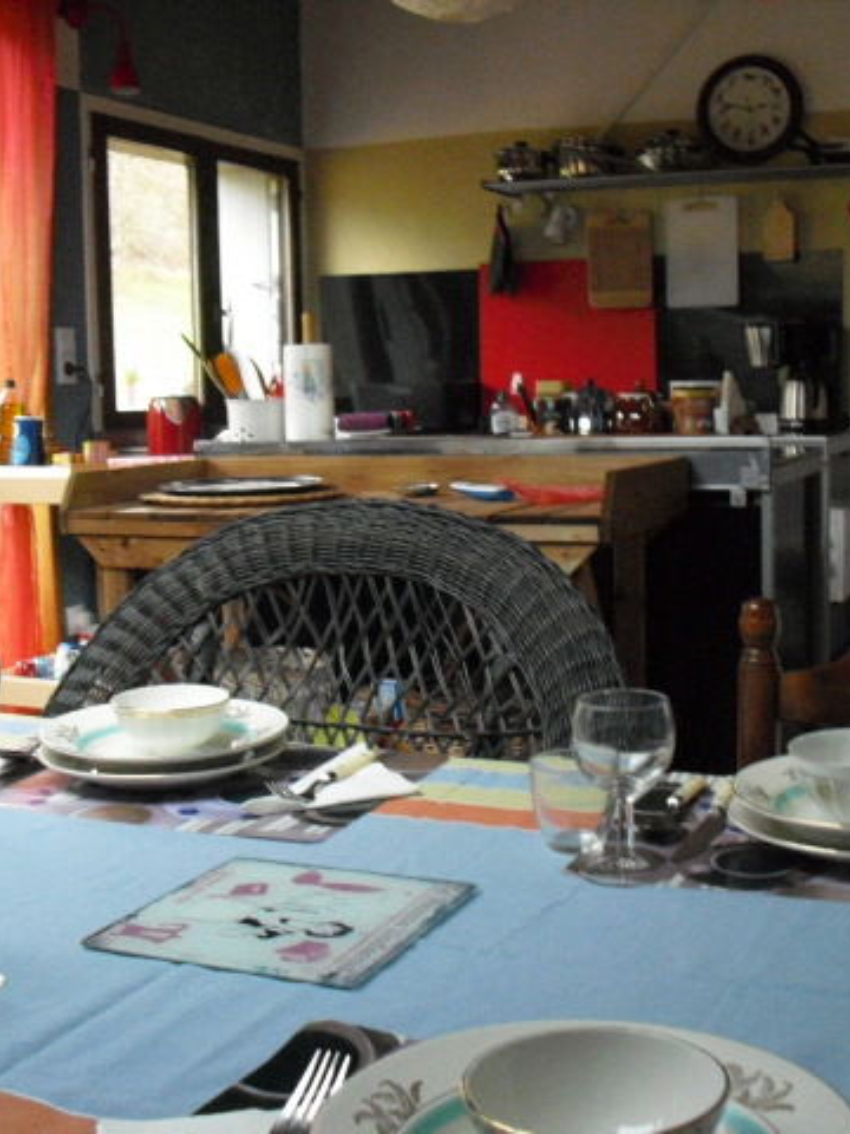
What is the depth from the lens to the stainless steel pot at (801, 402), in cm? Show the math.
Edge pixels: (796, 371), (796, 432)
Actual size across the view ≈ 18.0 cm
Size in pixels = 432 - 371 = 61 px
Focal length ≈ 1570 px
Distance from the camera = focal length * actual size / size in pixels = 1570 * 18.0 / 61 = 463.3 cm
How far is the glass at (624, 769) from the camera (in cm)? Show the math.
Edge pixels: (624, 687), (621, 883)
Actual size across the view ≈ 14.7 cm
Size in pixels = sqrt((624 - 621)^2 + (883 - 687)^2) = 196 px
Distance from the camera = focal length * actual size / size in pixels = 1570 * 14.7 / 196 = 117.8 cm
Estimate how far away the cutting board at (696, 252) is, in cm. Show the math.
Edge pixels: (701, 195), (702, 308)
Actual size across the view ≈ 36.1 cm
Size in pixels = sqrt((702 - 701)^2 + (308 - 195)^2) = 113 px
Distance from the camera = focal length * actual size / size in pixels = 1570 * 36.1 / 113 = 501.6 cm
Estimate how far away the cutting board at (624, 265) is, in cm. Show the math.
Edge pixels: (620, 210), (620, 309)
Actual size across the view ≈ 30.3 cm
Size in pixels = 309 - 210 = 99 px
Distance from the camera = focal length * actual size / size in pixels = 1570 * 30.3 / 99 = 480.5 cm
